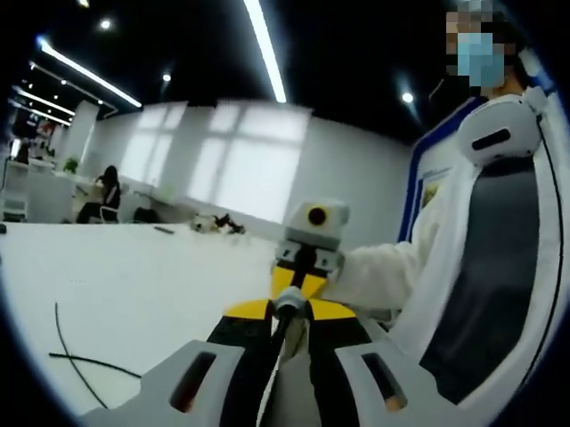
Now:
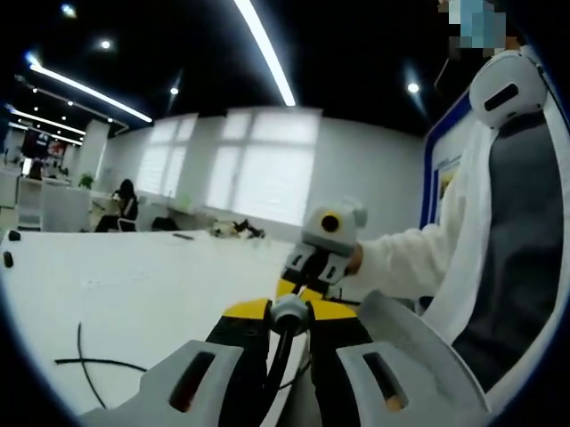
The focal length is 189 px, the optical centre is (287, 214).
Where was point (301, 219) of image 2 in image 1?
[282, 217]
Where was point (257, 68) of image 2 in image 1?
[253, 63]
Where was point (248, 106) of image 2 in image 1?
[238, 99]
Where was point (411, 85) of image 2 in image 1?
[405, 95]
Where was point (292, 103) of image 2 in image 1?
[283, 100]
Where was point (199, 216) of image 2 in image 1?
[180, 208]
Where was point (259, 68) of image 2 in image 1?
[254, 63]
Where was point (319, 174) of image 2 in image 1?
[303, 173]
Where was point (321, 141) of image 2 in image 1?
[308, 140]
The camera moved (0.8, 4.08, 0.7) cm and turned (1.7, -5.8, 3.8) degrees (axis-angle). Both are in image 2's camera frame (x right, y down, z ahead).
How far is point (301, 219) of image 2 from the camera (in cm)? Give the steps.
In image 1: (282, 217)
Lens distortion: small
Corrected for the turn = (282, 217) rotated by (-1.7, 5.8, -3.8) degrees = (302, 222)
Disparity in y = 222 - 219 = 3 px, too small to triangulate
Estimated depth ≈ 254.9 cm
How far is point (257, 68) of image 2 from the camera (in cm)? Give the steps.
In image 1: (253, 63)
Lens distortion: too large to triangulate
Estimated depth ≈ 214.2 cm
